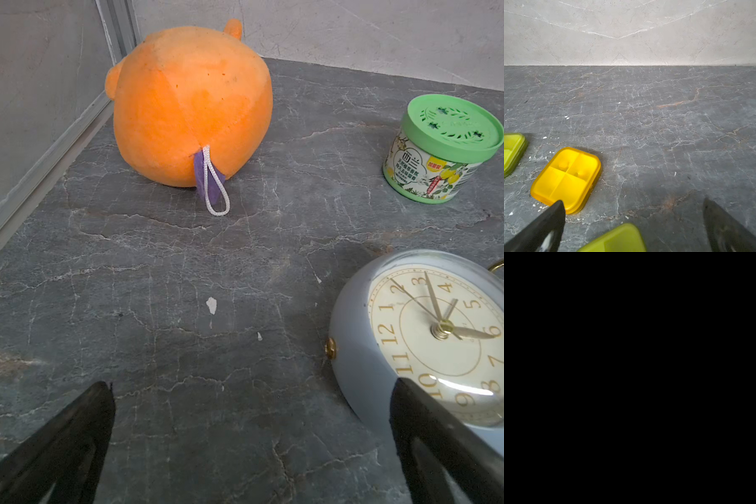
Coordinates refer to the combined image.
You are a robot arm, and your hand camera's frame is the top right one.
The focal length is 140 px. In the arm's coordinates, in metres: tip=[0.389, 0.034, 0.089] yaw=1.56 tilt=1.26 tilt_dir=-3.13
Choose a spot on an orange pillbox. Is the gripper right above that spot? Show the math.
Orange pillbox: pixel (566, 178)
Spot straight below the gripper: (642, 234)
Offset right in the image ≈ -0.095 m
Offset up in the image ≈ 0.050 m
Image right, in the arm's axes = (cos(yaw), sin(yaw)) = (cos(1.56), sin(1.56)) = (0.011, 1.000)
Image up, in the arm's axes = (-sin(yaw), cos(yaw)) = (-1.000, 0.011)
Move = offset right · image right + offset up · image up = -0.095 · (0.011, 1.000) + 0.050 · (-1.000, 0.011) = (-0.051, -0.094) m
Goal = tip + move = (0.389, 0.034) + (-0.051, -0.094) = (0.338, -0.060) m
Length of the move = √((-0.051)² + (-0.094)²) = 0.107 m
Lined up (within 0.02 m)? 0.107 ≥ 0.02, so no
